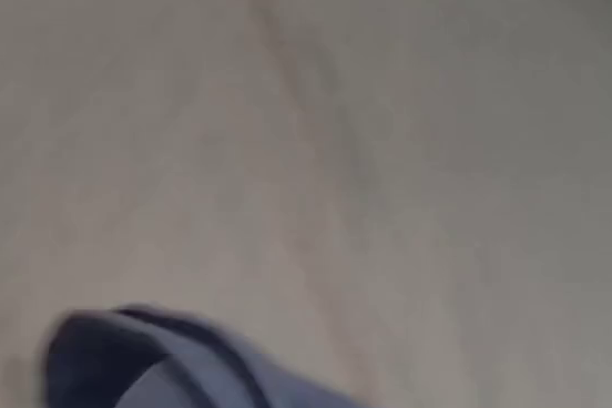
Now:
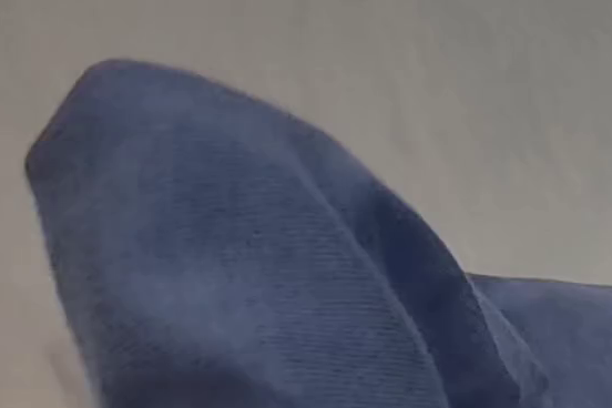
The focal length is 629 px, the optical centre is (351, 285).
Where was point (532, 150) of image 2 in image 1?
out of view
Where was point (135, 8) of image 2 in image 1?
[527, 215]
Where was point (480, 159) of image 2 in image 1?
out of view
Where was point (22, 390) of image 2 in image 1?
out of view
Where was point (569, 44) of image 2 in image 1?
out of view
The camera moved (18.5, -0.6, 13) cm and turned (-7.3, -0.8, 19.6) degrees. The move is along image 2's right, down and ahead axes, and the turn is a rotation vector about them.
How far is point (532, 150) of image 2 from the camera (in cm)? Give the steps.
Match in image 1: out of view, so can't triangulate
Depth ≈ 27.9 cm
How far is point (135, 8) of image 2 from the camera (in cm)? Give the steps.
Match in image 1: (527, 215)
Lens distortion: too large to triangulate
Depth ≈ 25.4 cm
